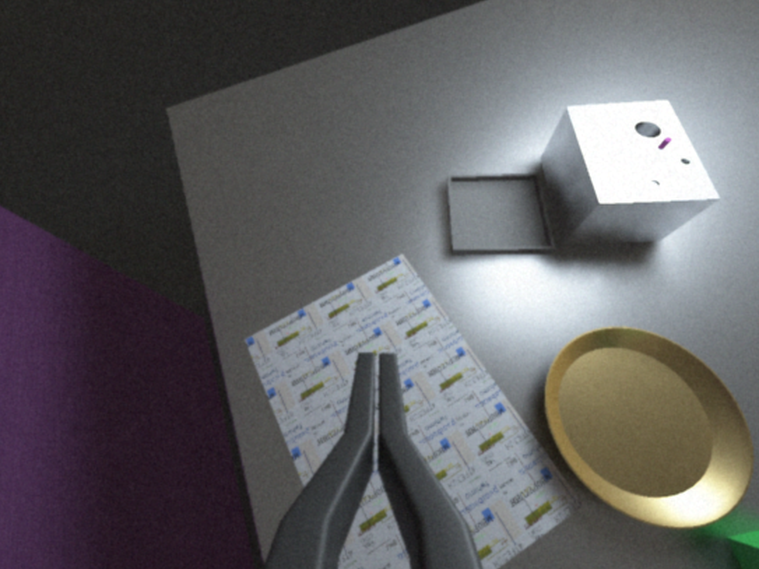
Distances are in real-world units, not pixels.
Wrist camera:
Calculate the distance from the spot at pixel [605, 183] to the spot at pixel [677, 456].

10.2 inches

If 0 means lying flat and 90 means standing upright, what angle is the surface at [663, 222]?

90°

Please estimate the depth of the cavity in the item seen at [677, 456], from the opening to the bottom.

0.6 inches

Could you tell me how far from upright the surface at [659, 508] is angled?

52°

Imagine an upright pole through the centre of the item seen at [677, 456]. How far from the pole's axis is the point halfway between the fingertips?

8.9 inches

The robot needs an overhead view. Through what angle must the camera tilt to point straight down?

25°

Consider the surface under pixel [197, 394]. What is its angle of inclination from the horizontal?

90°

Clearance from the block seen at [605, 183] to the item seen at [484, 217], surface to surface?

0.6 inches

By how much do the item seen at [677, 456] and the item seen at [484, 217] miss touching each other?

3.9 inches

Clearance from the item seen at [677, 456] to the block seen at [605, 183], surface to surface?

4.3 inches

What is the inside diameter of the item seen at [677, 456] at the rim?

6.4 inches

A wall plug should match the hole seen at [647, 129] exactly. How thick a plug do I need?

1.1 inches

